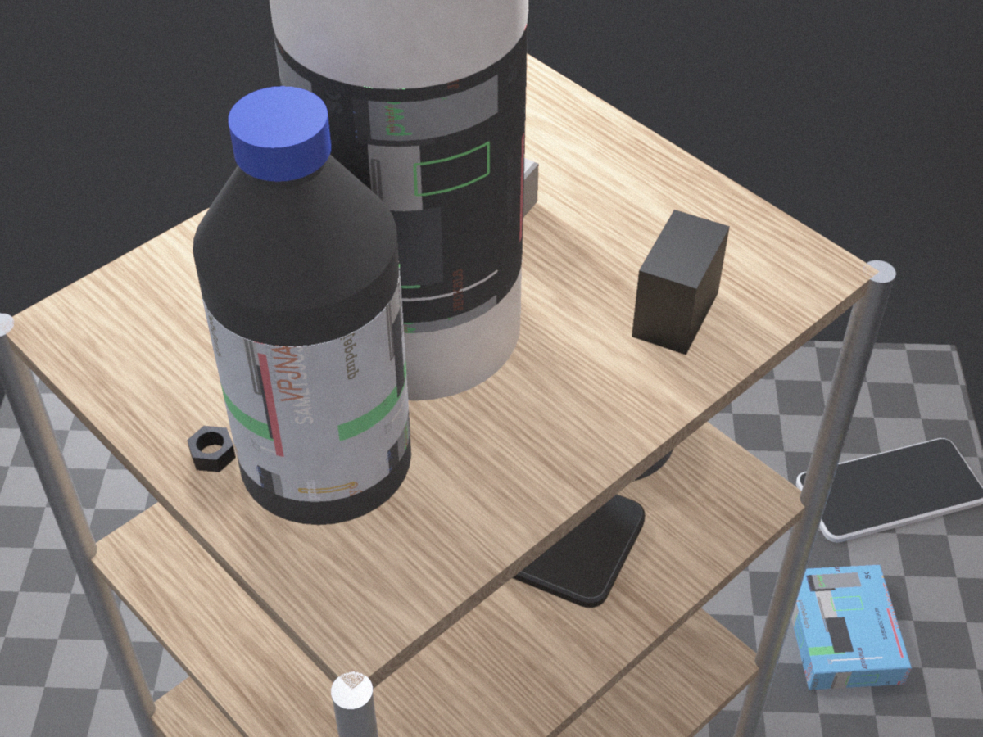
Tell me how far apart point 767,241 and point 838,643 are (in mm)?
518

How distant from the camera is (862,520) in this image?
1.15 meters

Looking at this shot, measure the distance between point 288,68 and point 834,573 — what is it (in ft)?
2.49

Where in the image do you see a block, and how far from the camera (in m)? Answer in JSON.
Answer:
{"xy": [679, 281], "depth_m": 0.554}

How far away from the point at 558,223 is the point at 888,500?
0.63m

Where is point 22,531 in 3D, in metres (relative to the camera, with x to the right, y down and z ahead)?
(-0.389, 0.135, 1.150)

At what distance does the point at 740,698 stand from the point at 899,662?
0.401 ft

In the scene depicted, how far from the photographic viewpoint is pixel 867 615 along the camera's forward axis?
1.07 m

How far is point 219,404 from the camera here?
1.844 ft

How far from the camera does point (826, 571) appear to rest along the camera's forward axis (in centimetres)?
109.4

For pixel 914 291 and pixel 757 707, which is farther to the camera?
pixel 914 291

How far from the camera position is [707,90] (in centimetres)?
284.0

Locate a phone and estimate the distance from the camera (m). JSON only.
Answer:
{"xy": [897, 490], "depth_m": 1.169}

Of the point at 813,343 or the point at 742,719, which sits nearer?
the point at 742,719

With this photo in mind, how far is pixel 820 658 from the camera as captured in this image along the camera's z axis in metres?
1.04

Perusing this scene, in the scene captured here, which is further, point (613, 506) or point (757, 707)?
point (757, 707)

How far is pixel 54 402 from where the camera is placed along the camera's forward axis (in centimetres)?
124.4

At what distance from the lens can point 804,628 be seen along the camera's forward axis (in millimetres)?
1059

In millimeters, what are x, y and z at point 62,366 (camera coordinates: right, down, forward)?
(-178, -1, 576)
